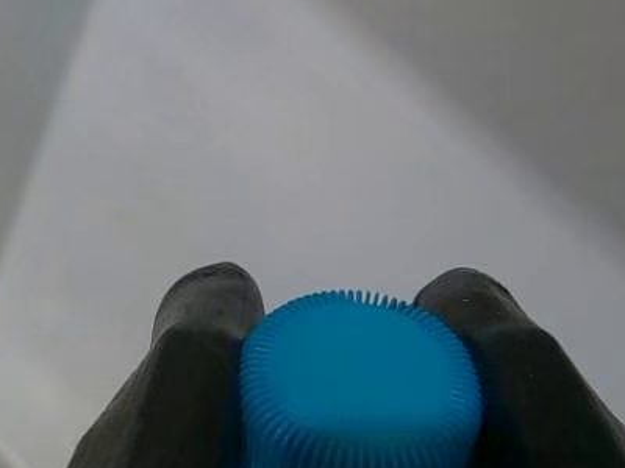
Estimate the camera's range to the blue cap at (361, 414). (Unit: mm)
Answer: Roughly 67 millimeters.
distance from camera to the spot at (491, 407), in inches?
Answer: The depth is 2.7 inches.
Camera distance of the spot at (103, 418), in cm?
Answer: 6.3 centimeters from the camera.
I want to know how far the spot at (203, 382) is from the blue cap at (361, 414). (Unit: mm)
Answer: Roughly 17 millimeters.
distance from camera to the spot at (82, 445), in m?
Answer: Somewhere near 0.061 meters.
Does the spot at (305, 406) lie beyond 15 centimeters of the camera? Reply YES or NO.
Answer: NO
